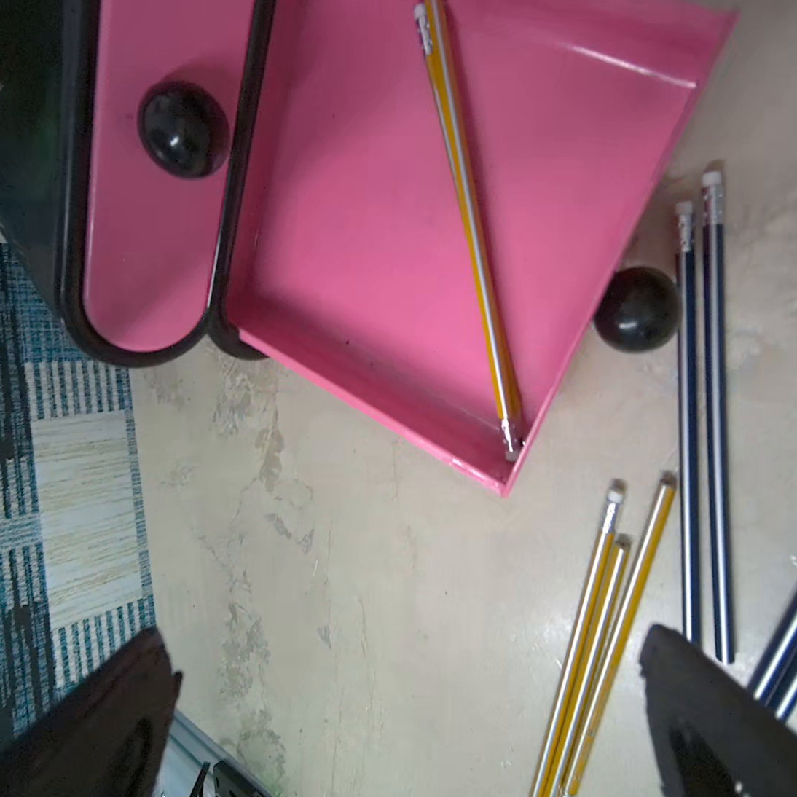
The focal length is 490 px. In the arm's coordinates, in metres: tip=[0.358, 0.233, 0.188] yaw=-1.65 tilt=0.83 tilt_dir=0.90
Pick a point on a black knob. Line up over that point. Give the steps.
Black knob: pixel (183, 129)
Spot straight below the gripper: (663, 491)
Error right in the image ~ -0.118 m
Error up in the image ~ 0.131 m
Image right, in the arm's axes = (cos(yaw), sin(yaw)) = (cos(-1.65), sin(-1.65)) = (-0.079, -0.997)
Image up, in the arm's axes = (-sin(yaw), cos(yaw)) = (0.997, -0.079)
Move = error right * image right + error up * image up = -0.118 * (-0.079, -0.997) + 0.131 * (0.997, -0.079) = (0.140, 0.107) m
Goal = tip + move = (0.358, 0.233) + (0.140, 0.107) = (0.498, 0.340) m
Distance to move = sqrt(0.140**2 + 0.107**2) = 0.176 m
Lined up before the move (within 0.02 m)? 0.176 >= 0.02, so no
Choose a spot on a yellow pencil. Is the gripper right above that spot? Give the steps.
Yellow pencil: pixel (431, 11)
Spot straight below the gripper: (663, 491)
Error right in the image ~ -0.075 m
Error up in the image ~ 0.193 m
Image right, in the arm's axes = (cos(yaw), sin(yaw)) = (cos(-1.65), sin(-1.65)) = (-0.079, -0.997)
Image up, in the arm's axes = (-sin(yaw), cos(yaw)) = (0.997, -0.079)
Move = error right * image right + error up * image up = -0.075 * (-0.079, -0.997) + 0.193 * (0.997, -0.079) = (0.198, 0.060) m
Goal = tip + move = (0.358, 0.233) + (0.198, 0.060) = (0.556, 0.293) m
Distance to move = sqrt(0.198**2 + 0.060**2) = 0.207 m
Lined up (within 0.02 m)? 0.207 >= 0.02, so no
